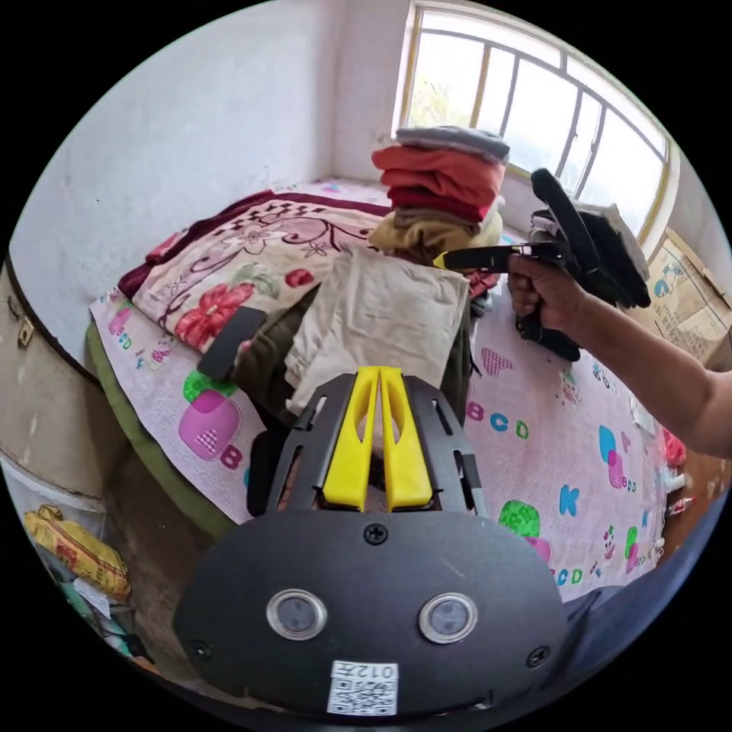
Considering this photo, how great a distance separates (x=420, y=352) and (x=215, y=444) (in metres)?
0.293

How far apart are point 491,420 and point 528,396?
11.2cm

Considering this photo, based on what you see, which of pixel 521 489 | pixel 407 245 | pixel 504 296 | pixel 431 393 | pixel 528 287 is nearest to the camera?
pixel 431 393

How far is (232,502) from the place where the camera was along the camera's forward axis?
204mm

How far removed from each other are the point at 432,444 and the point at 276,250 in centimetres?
58.1

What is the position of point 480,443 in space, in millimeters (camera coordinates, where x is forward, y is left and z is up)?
(278, -164, -108)

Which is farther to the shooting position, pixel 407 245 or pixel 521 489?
pixel 407 245

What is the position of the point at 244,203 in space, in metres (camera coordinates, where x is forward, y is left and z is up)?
(0.712, 0.584, 0.774)

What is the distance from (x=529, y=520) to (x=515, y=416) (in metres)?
0.174

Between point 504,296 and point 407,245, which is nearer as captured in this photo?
point 407,245

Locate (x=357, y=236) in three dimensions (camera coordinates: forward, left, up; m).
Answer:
(0.534, 0.033, 0.374)

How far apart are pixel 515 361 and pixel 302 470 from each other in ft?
1.464

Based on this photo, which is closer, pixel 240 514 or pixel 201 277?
pixel 240 514

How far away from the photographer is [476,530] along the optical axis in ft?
0.147

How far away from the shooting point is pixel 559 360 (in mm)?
403

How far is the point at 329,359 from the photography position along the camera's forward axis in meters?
0.198

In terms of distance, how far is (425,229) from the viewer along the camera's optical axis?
1.052 ft

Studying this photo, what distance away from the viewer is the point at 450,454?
0.072 meters

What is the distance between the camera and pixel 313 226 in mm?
564

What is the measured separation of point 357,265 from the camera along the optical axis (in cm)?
25.7

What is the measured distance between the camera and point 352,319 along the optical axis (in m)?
0.223

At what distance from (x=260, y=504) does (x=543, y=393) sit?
1.651 feet

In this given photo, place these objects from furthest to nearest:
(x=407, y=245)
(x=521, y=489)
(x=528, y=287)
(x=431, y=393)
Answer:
(x=407, y=245), (x=521, y=489), (x=528, y=287), (x=431, y=393)
